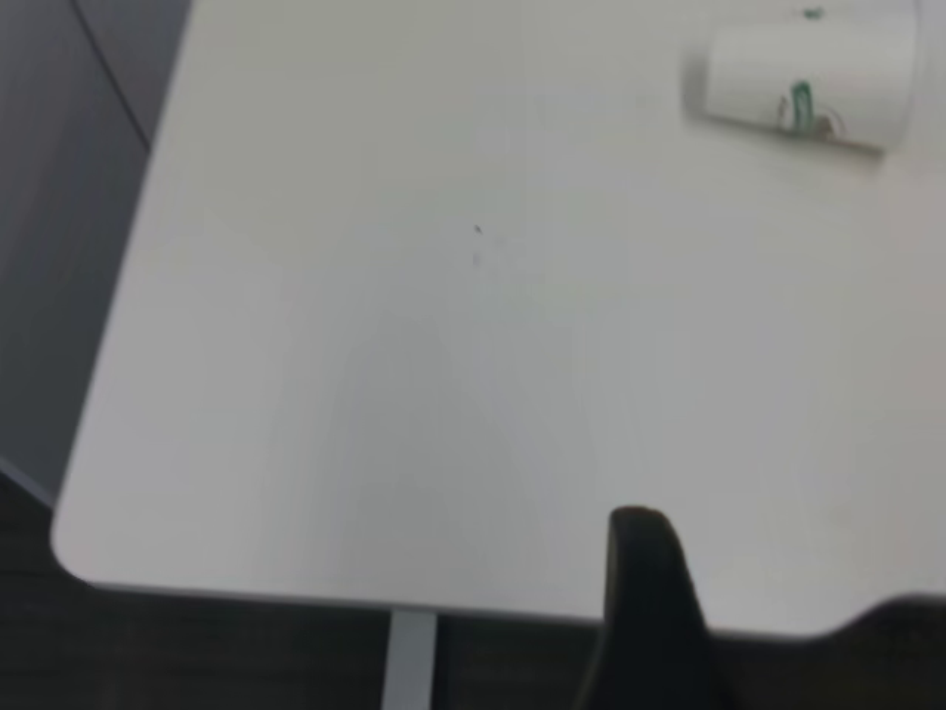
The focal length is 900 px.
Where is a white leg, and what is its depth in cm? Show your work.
Location: (411, 639)
Edge pixels: (388, 659), (433, 663)
Apparent size = √((433 − 388)² + (663 − 659)²) = 45 px
Real size ≈ 6.2 cm
Depth = focal length × real size ÷ apparent size = 900 × 6.2 ÷ 45 = 124.0 cm
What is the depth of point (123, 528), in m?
0.50
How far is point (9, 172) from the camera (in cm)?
89.2
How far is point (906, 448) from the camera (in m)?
0.50
